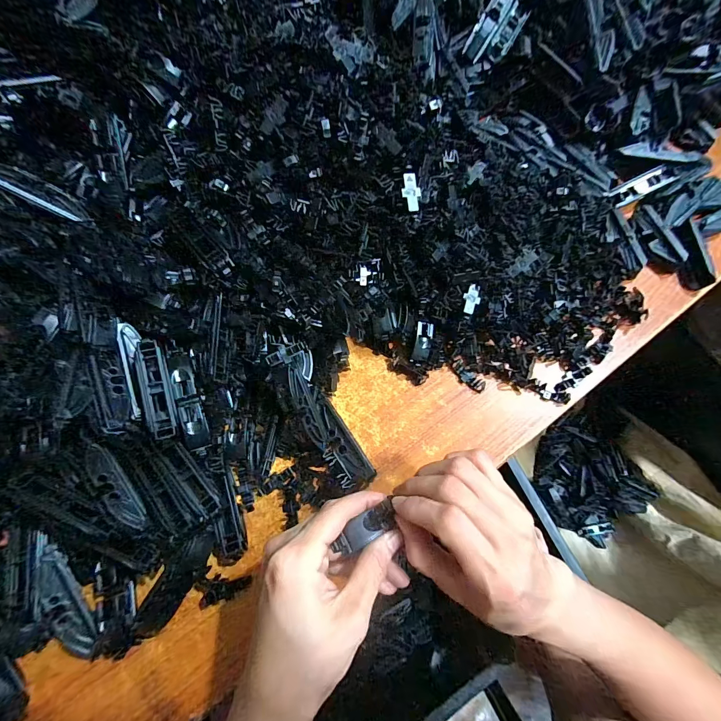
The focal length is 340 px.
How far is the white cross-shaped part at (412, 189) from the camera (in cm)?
24.9
